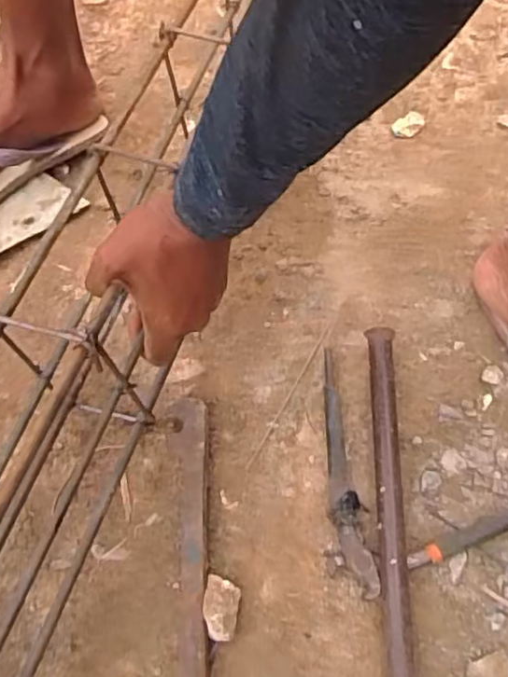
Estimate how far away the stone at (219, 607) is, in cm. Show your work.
Endpoints: (225, 578), (215, 641)
Real span: about 5.0 cm
Apparent span = sqrt((225 - 215)^2 + (641 - 578)^2) = 64 px
Focal length: about 640 px
Distance = focal length * real span / apparent span = 640 * 5.0 / 64 = 50.0 cm
